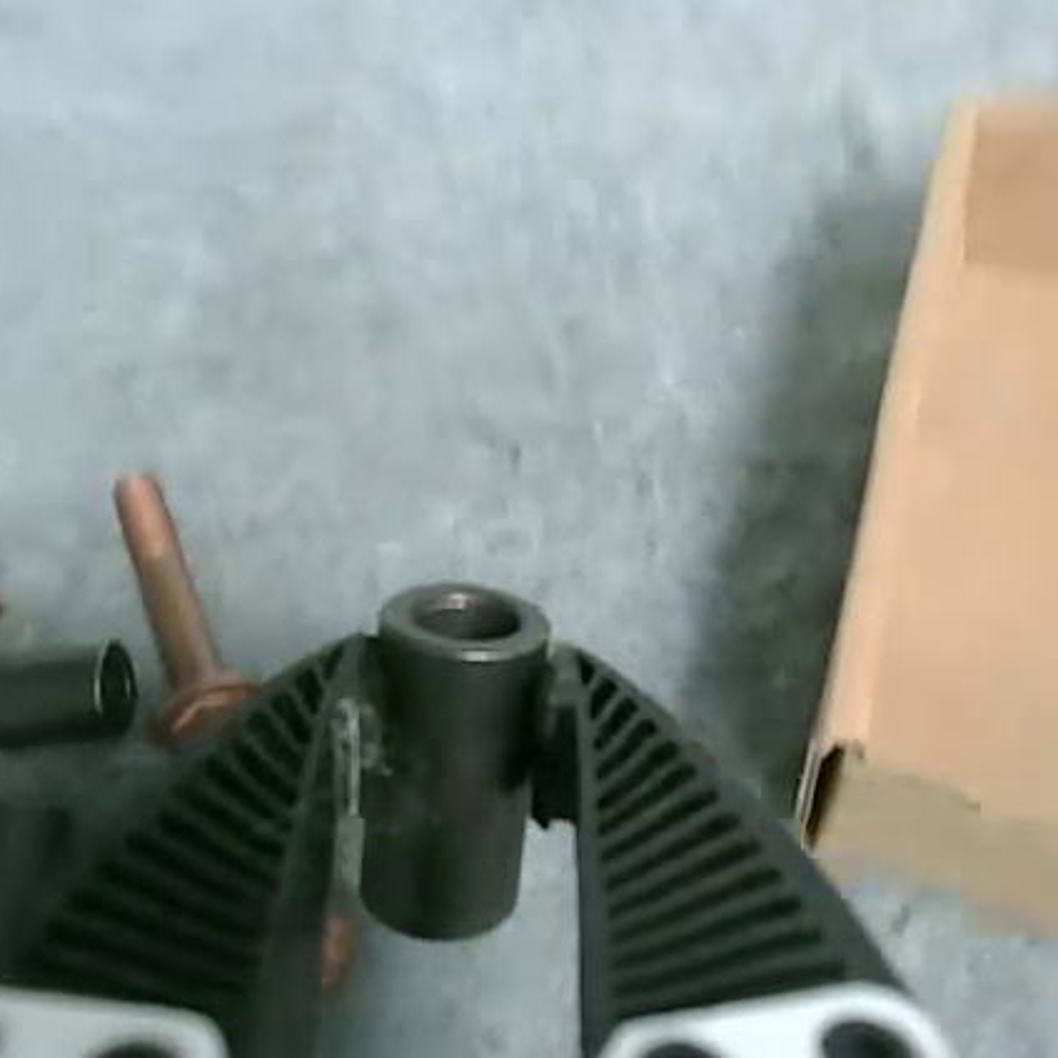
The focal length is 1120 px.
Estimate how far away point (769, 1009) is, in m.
0.075
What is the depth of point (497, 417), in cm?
25.1
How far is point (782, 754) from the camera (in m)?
0.195
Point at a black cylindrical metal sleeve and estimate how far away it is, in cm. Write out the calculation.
Pixel: (445, 792)
Edges: (423, 936), (469, 585)
Span in pixels = sqrt((469 - 423)^2 + (936 - 585)^2) = 354 px
Actual span: about 4.0 cm
Depth = focal length * actual span / span in pixels = 1120 * 4.0 / 354 = 12.7 cm
